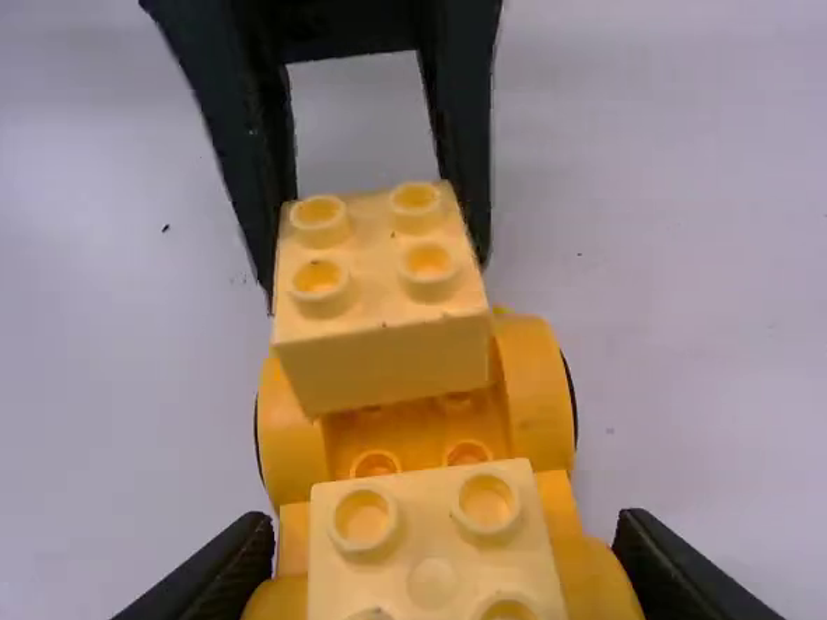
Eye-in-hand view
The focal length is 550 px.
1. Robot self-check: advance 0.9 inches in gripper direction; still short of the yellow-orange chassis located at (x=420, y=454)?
no
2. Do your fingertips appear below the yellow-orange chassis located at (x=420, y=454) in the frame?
yes
